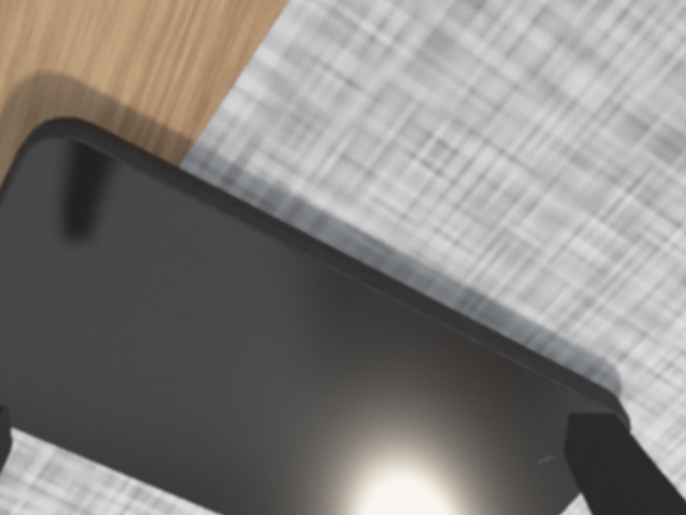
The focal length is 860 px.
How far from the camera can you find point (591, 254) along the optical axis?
190mm

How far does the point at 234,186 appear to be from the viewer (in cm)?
17.5

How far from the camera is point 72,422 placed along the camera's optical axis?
188 mm

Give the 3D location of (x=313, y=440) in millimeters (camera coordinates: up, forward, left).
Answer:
(-41, 196, 7)

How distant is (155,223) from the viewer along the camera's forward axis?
0.168 m

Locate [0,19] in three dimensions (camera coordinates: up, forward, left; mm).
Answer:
(45, 155, 64)

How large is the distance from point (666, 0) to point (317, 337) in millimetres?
95

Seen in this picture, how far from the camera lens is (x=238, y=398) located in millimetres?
189

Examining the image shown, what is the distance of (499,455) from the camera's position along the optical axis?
7.99 inches

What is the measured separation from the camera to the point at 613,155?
180mm

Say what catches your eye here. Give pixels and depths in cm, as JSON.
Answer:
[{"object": "phone", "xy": [254, 370], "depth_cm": 18.6}]

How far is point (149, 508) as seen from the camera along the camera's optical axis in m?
0.212
